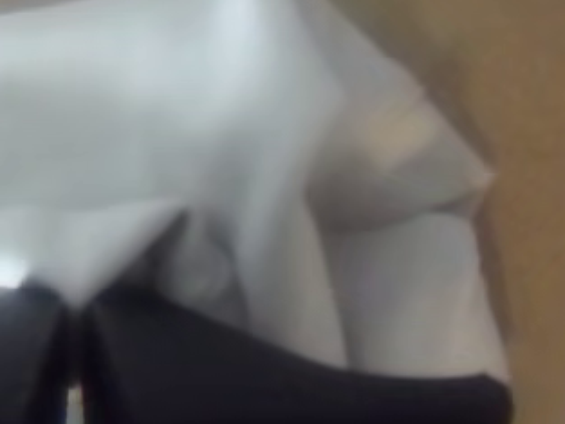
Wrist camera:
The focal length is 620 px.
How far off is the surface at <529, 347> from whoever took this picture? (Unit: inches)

5

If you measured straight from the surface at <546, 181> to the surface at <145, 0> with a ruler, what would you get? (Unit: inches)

4

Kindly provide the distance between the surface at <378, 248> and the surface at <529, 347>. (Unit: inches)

2

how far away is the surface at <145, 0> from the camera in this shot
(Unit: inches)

5

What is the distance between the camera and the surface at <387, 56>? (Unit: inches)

5

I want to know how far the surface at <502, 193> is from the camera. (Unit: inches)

5

